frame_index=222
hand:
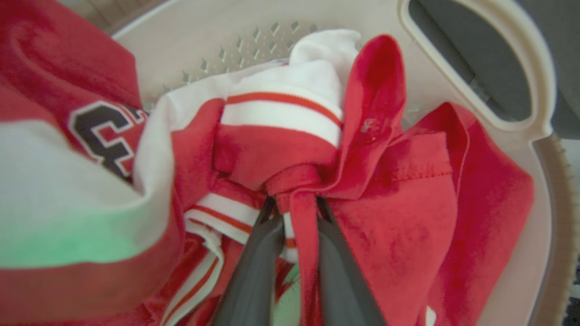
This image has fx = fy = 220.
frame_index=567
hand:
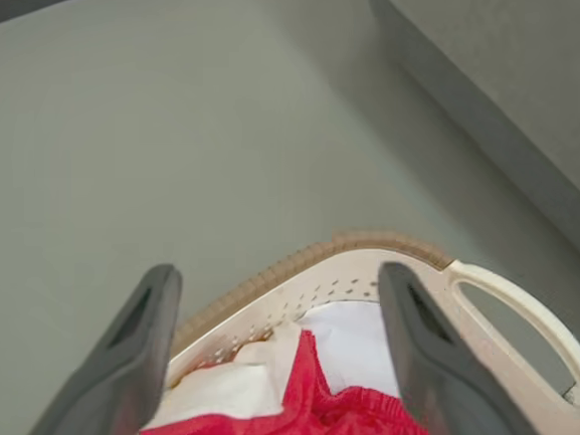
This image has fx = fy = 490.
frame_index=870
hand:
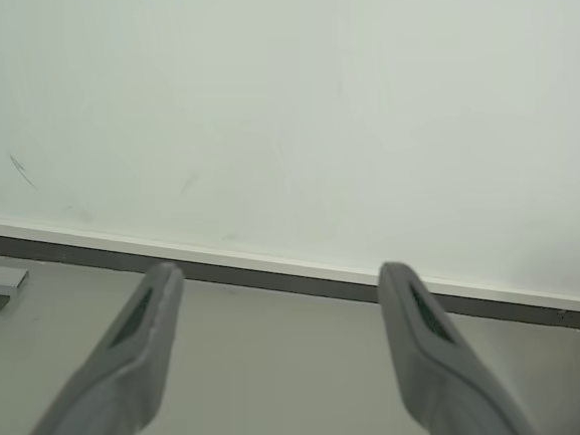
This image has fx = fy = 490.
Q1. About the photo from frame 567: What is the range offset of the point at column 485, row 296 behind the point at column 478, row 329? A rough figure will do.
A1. Around 16 centimeters, I think.

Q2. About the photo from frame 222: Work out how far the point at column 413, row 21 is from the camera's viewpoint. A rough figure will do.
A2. I'd estimate 12 centimeters.

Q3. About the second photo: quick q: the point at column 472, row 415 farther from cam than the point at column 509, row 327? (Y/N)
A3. N

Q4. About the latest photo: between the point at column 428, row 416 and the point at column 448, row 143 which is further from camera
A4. The point at column 448, row 143.

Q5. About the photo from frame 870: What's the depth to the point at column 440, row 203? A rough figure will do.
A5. Close to 81 centimeters.

